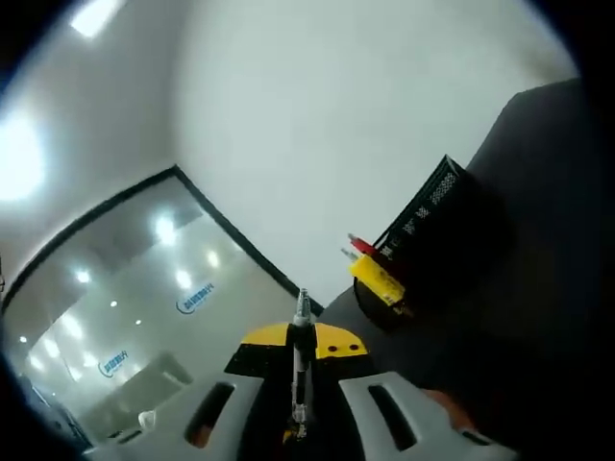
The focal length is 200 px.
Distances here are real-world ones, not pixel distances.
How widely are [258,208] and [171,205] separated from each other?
29.05 inches

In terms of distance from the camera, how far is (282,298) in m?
1.111

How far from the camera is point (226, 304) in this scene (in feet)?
3.174

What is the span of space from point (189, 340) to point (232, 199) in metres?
0.804

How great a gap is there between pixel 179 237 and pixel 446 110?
4.603ft

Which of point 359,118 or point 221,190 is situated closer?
point 359,118

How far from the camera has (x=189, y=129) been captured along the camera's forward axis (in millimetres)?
1036

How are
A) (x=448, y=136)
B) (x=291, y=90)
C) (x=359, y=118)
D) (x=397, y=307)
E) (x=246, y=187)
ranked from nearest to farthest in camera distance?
(x=397, y=307)
(x=448, y=136)
(x=359, y=118)
(x=291, y=90)
(x=246, y=187)

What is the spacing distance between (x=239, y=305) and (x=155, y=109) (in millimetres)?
1486

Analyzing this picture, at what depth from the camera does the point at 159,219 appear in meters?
1.109

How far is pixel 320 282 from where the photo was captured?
0.996 meters

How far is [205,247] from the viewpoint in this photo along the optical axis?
3.691 ft

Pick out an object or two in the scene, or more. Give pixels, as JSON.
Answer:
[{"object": "thin pen", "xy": [300, 356]}, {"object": "glass partition", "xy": [135, 307]}, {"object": "holder", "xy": [437, 226]}]

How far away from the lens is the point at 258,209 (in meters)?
1.004

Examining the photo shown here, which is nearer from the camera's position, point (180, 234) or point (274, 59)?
point (274, 59)

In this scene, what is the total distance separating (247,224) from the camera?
1.129 meters

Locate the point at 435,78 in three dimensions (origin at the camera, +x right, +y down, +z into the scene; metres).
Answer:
(0.332, -0.388, 0.326)

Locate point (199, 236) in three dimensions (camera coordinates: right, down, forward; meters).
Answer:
(-0.658, 0.039, 1.151)
